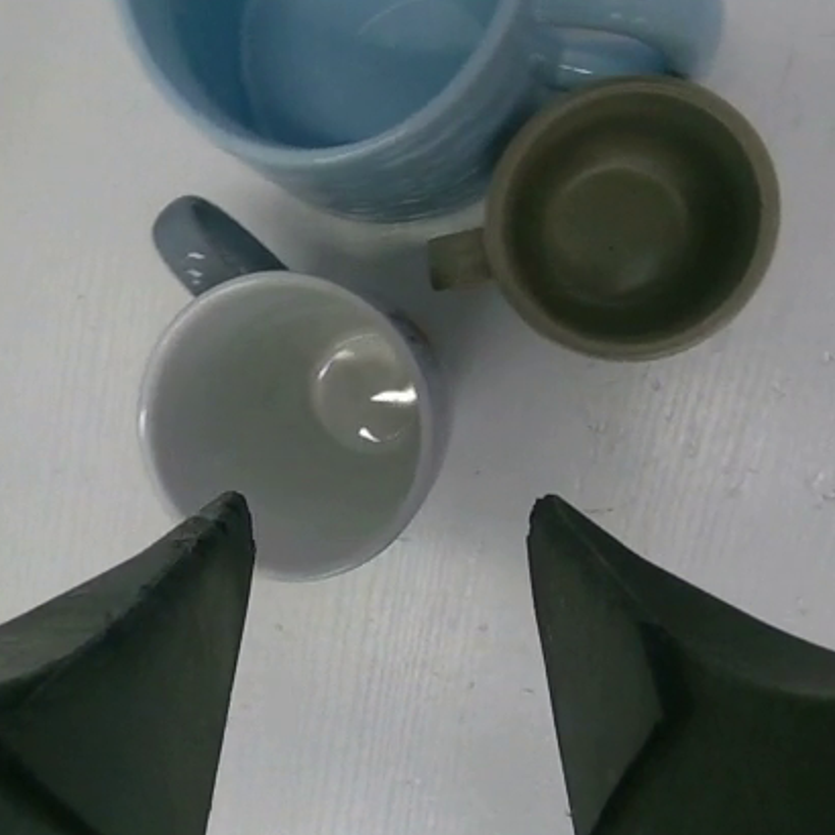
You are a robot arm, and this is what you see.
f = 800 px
**If the wrist camera were aimed at the olive cup near (630, 216), which way should it pan to aim at the light blue cup near (335, 43), left or right?
(1) right (2) left**
(2) left

**Mirror this picture across its horizontal midline: is the grey cup near (290, 420) now right or left of centre?
(1) right (2) left**
(2) left

**Picture this frame reflected across its horizontal center line. On which side of the grey cup near (290, 420), right or left, does the olive cup near (630, 216) land?
(1) right (2) left**
(1) right

